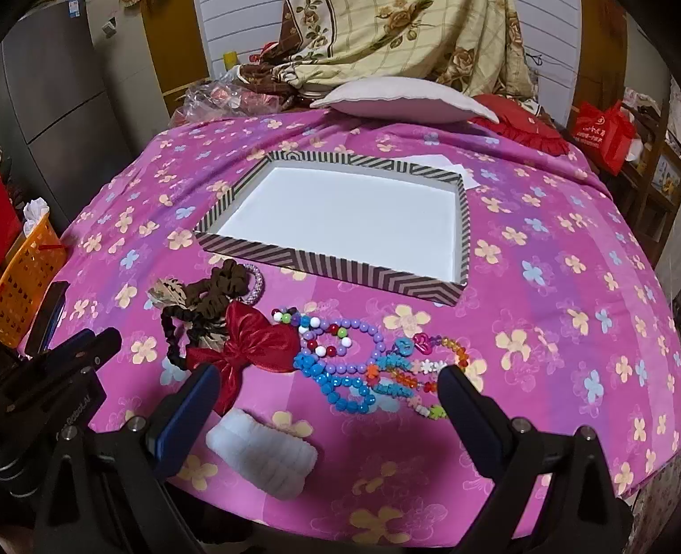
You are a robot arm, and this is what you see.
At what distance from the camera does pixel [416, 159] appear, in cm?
It's roughly 47.3 centimetres from the lens.
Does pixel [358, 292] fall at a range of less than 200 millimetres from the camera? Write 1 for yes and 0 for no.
0
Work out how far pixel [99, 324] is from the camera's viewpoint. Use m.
0.265 metres from the camera.
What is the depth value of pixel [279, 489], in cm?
About 13.7 centimetres from the camera.
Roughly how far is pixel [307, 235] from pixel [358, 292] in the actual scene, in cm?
roughly 10.9 centimetres
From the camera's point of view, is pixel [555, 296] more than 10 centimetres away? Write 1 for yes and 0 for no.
1
